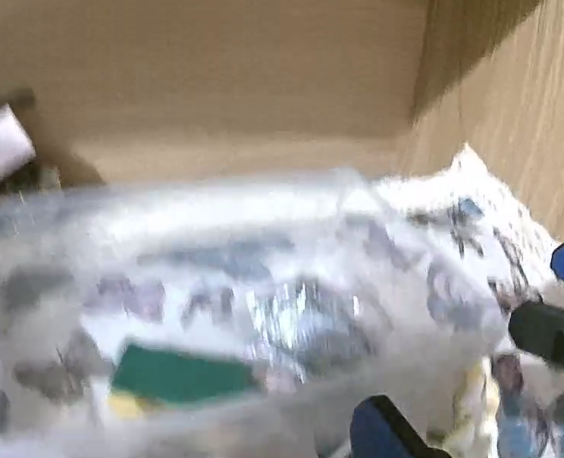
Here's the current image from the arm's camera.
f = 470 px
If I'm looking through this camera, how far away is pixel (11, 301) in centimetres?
about 25.9 cm
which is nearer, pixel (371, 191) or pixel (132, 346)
pixel (132, 346)
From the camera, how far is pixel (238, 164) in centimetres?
about 47.0 cm
